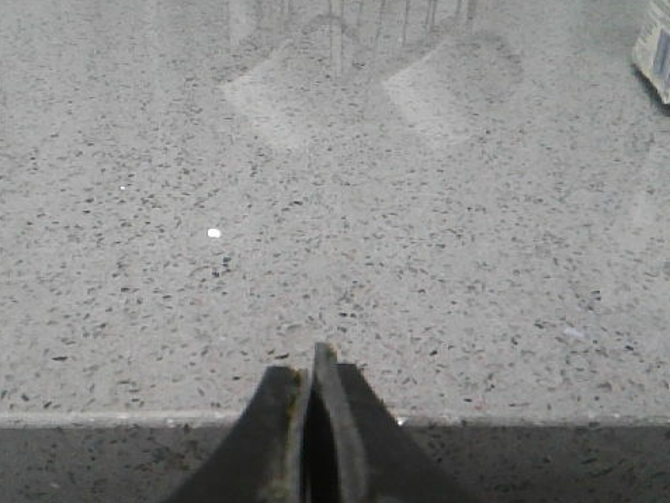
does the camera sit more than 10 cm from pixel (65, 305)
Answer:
Yes.
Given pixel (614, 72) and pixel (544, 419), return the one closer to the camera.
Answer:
Pixel (544, 419) is closest.
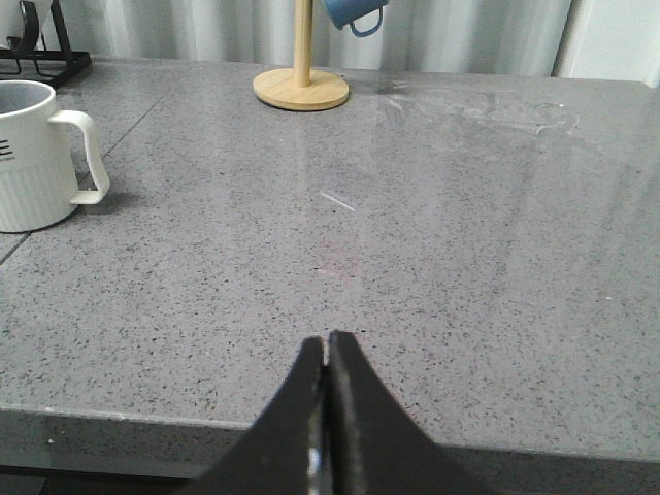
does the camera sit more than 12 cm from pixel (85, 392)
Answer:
Yes.
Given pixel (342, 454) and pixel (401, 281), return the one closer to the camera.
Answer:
Pixel (342, 454) is closest.
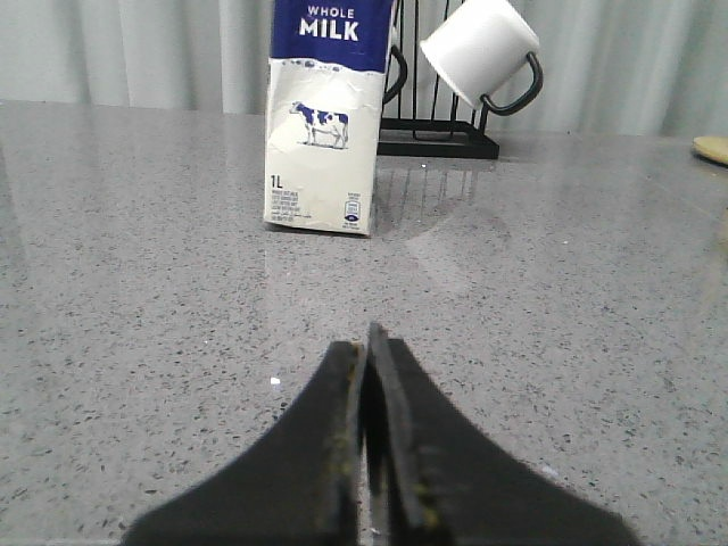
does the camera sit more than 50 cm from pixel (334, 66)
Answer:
No.
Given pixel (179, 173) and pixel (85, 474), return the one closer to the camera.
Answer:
Pixel (85, 474) is closest.
